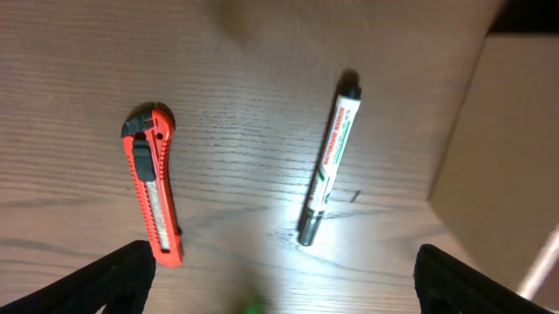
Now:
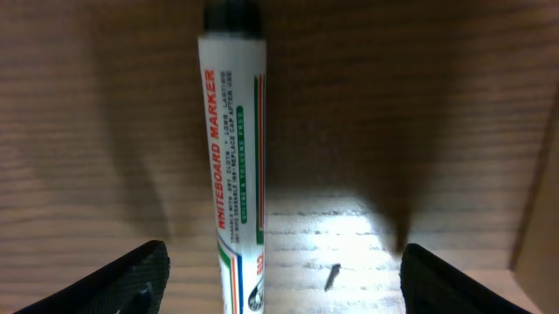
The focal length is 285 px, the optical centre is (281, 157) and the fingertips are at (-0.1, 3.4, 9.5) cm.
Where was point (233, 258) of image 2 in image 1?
[326, 177]
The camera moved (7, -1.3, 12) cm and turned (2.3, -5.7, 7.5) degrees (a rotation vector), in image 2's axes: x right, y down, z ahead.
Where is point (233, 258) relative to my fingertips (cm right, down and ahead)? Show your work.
Same point in image 1: (326, 177)
Lens distortion: small
Without the rotation = (326, 177) rotated by (-2.3, 5.7, -7.5) degrees = (359, 181)
Disparity in x = 359 − 233 = 126 px
Pixels from centre = 359 − 281 = 78 px
Depth = (focal length × move right − pixels from centre × move ahead) / disparity = (285 × 7 − 78 × 12) / 126 = (1995 − 936) / 126 = 1059 / 126 = 8.4 cm
Right of the camera = (x − centre x) × depth / focal length = (233 − 281) × 8.4 / 285 = -1.4 cm
Down from the camera = (y − centre y) × depth / focal length = (258 − 157) × 8.4 / 285 = 3.0 cm
From the fingertips = (right, down, depth) − fingertips = (-1.4, 3.0, 8.4) − (-0.1, 3.4, 9.5) = (-1.3, -0.4, -1.1) cm
Is that point where the fingertips would close? yes
